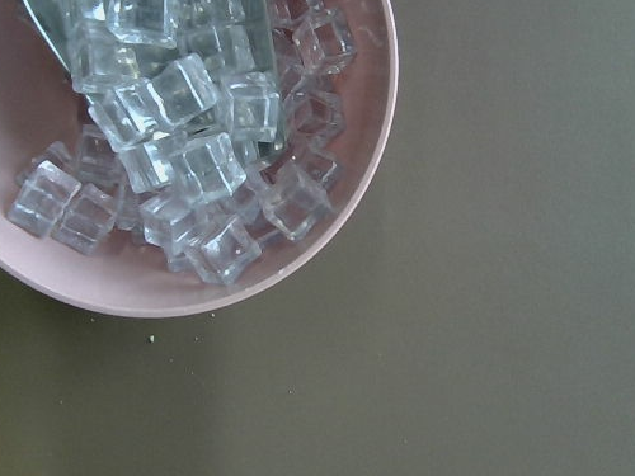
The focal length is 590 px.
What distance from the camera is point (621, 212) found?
335 millimetres

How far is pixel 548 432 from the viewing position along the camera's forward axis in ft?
1.13

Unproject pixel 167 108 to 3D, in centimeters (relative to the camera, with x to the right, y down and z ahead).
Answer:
(-6.2, -5.3, 23.6)

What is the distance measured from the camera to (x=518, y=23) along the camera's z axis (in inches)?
12.81

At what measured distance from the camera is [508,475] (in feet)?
1.13

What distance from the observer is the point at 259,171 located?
256mm

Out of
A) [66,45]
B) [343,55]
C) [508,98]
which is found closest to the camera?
[66,45]

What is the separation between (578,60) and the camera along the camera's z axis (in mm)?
328

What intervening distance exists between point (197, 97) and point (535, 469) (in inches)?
10.93

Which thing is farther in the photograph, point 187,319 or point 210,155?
point 187,319

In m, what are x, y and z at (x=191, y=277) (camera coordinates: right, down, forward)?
(-0.059, 0.018, 0.270)

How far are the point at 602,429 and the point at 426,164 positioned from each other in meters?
0.18

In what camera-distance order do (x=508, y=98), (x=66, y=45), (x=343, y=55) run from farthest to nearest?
(x=508, y=98)
(x=343, y=55)
(x=66, y=45)

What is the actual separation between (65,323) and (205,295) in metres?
0.13

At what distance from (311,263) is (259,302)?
3.7cm

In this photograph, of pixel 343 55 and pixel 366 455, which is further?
pixel 366 455

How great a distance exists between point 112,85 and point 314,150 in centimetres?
9.3

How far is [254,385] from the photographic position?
0.34 metres

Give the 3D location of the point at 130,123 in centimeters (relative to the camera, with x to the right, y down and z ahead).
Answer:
(-7.8, -4.8, 23.9)

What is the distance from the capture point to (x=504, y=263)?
0.34m

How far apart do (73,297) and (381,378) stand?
0.18m

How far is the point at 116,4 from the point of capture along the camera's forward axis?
0.23 m

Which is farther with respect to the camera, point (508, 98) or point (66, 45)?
point (508, 98)
